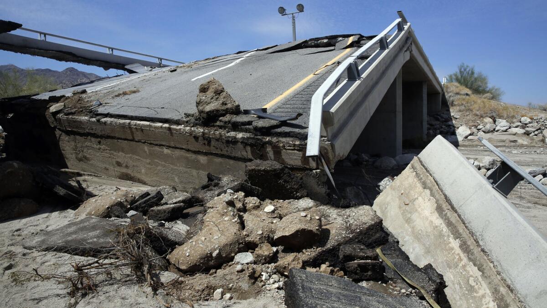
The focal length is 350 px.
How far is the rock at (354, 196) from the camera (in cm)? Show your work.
Opposite edges: (345, 188), (368, 204)
True span ~ 46.8 cm
Span in pixels = sqrt((368 - 345)**2 + (204 - 188)**2) = 28 px
Depth = focal length * true span / span in pixels = 350 * 46.8 / 28 = 585.0 cm
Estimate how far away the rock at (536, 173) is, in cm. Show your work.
Opposite edges: (528, 172), (546, 172)
True span ~ 43.3 cm
Span in pixels = 546 - 528 = 18 px
Depth = focal length * true span / span in pixels = 350 * 43.3 / 18 = 841.9 cm
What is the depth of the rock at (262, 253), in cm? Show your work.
Opposite edges: (264, 242), (264, 264)
True span ~ 19.8 cm
Span in pixels = 264 - 242 = 22 px
Depth = focal length * true span / span in pixels = 350 * 19.8 / 22 = 315.0 cm
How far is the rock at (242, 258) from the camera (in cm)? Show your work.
Opposite edges: (233, 260), (254, 259)
True span ~ 19.3 cm
Span in pixels = sqrt((254 - 233)**2 + (260 - 259)**2) = 21 px
Depth = focal length * true span / span in pixels = 350 * 19.3 / 21 = 321.7 cm
